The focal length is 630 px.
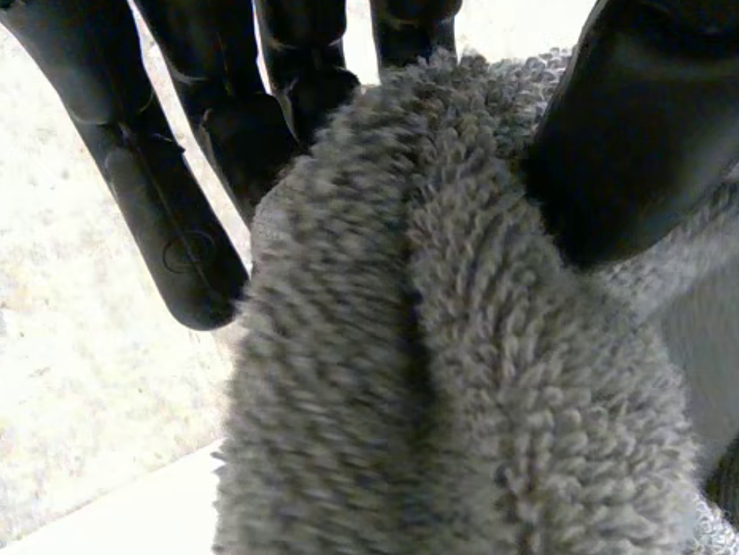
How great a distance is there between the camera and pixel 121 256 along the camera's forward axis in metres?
0.627

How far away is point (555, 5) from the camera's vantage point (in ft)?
2.778

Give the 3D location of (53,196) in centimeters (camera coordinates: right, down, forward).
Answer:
(-29.6, -7.5, 59.6)

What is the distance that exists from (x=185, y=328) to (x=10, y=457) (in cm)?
19.9

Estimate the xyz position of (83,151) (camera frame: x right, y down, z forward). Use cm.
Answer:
(-27.3, -11.9, 61.0)

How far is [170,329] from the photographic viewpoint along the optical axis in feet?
2.139

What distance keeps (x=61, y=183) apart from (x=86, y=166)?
0.095ft

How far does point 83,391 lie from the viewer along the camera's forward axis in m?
0.610

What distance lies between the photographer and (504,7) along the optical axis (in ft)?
2.718

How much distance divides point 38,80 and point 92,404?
0.308 m

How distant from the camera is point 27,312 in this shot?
0.585 metres

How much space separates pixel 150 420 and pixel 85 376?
79 mm

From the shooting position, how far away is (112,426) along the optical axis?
623 millimetres

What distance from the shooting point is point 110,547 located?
0.520 meters
